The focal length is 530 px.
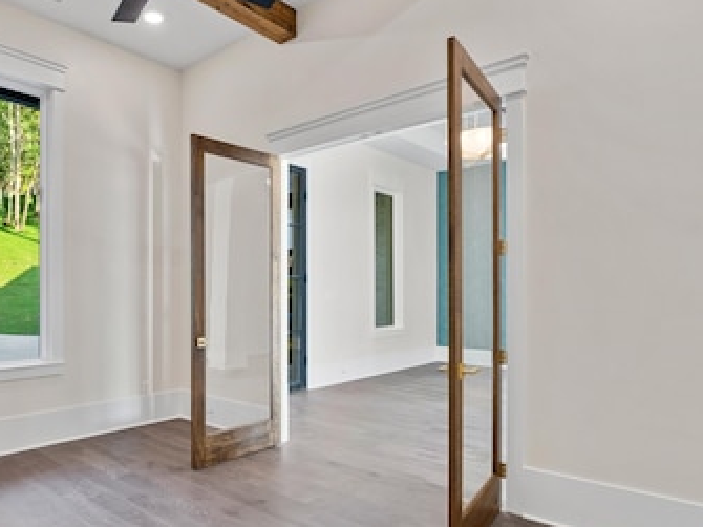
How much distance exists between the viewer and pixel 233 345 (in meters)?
4.06

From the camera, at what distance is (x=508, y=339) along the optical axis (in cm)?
303

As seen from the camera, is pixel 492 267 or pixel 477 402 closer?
pixel 492 267

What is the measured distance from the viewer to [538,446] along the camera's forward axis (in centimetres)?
291

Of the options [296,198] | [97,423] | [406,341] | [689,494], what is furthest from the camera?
[406,341]

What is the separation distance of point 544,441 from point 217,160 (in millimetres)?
2826

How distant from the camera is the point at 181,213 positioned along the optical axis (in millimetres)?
4776

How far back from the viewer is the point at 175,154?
481cm

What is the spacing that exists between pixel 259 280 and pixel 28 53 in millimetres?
2459

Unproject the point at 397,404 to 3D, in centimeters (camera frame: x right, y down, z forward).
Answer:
(42, 148, 559)

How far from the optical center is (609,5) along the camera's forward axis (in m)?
2.84

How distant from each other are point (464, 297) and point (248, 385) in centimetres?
219

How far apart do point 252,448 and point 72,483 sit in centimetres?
128

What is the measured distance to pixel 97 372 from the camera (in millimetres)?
4044

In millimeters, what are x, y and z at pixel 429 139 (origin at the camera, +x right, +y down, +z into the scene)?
(992, -1734, 7940)

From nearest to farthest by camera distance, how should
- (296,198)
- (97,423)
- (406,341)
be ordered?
(97,423), (296,198), (406,341)

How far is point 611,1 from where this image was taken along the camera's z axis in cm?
284

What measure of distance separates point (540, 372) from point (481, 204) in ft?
9.34

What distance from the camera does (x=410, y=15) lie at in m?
3.48

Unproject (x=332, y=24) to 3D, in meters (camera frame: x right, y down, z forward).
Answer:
(-0.19, -1.70, 3.89)

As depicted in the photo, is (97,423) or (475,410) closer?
(97,423)

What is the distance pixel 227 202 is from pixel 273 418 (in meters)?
1.73
